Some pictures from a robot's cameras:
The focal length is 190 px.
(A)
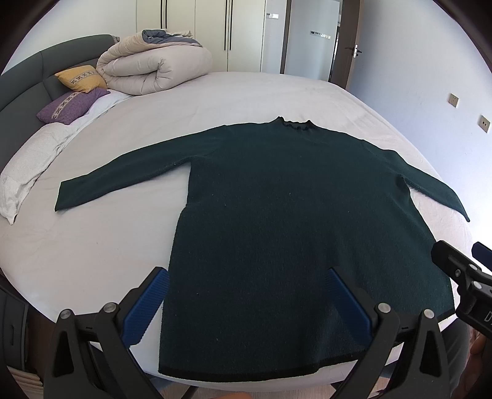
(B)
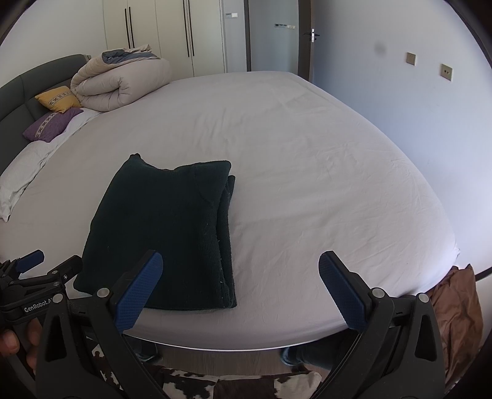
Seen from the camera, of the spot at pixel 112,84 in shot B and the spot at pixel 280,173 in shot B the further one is the spot at pixel 112,84 in shot B.
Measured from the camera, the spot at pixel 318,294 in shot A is 18.6 centimetres away.
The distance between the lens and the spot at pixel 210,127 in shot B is 45.6 centimetres.
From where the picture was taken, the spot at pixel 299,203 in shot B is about 24.5 centimetres away.
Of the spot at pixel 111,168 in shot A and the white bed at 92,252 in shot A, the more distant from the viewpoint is the spot at pixel 111,168 in shot A.
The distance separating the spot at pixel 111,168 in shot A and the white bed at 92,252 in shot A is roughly 20.9 centimetres.
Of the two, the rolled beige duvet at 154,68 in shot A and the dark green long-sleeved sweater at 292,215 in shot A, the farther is the rolled beige duvet.
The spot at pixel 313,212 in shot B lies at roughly 23.3 centimetres from the camera.
